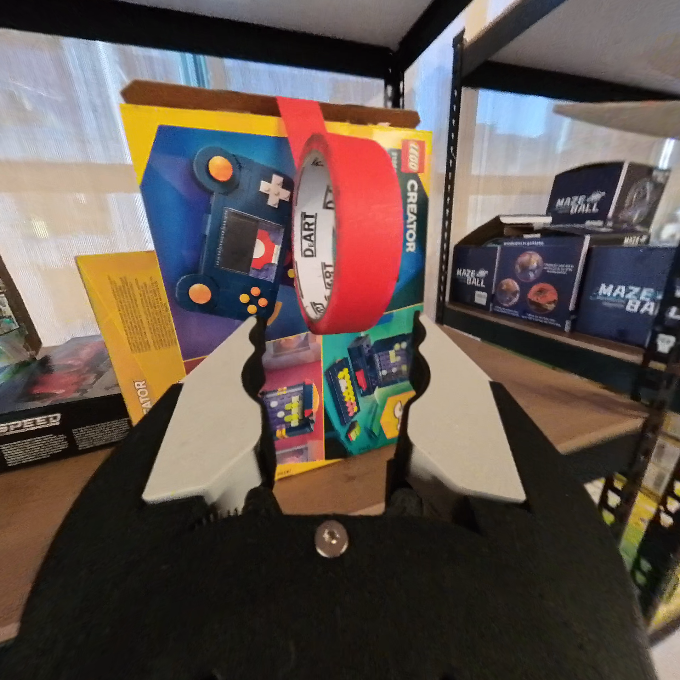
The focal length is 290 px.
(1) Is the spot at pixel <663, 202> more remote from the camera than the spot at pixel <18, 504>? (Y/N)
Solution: Y
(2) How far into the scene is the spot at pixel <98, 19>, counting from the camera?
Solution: That's 49.3 cm.
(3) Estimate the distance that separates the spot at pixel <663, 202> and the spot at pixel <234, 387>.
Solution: roughly 165.5 cm
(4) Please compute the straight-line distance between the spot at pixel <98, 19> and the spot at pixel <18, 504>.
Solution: Estimated: 75.3 cm.
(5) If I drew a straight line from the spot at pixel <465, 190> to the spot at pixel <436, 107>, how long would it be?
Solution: Straight line: 21.8 cm.
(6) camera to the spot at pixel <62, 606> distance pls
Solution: About 4.6 cm.
